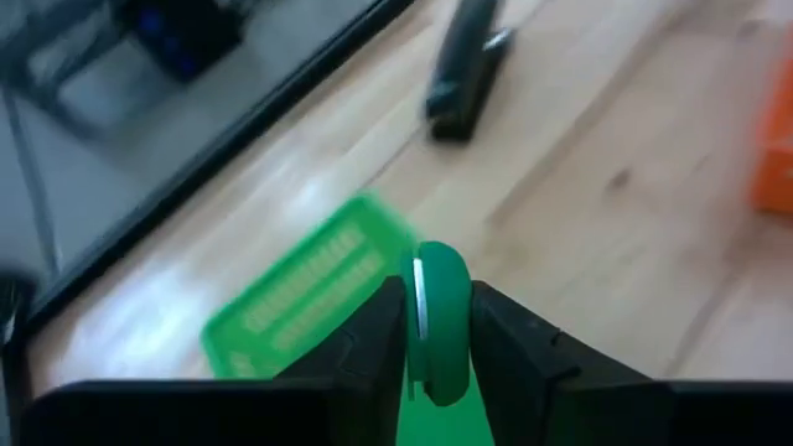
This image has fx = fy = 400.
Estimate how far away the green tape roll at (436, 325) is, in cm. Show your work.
Real size: about 3.9 cm
Edges: (432, 242), (446, 405)
Size in pixels = sqrt((446 - 432)^2 + (405 - 242)^2) = 164 px
Depth = focal length * real size / size in pixels = 400 * 3.9 / 164 = 9.5 cm
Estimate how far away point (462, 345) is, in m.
0.093
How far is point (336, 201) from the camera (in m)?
0.358
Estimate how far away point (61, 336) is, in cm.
33.9
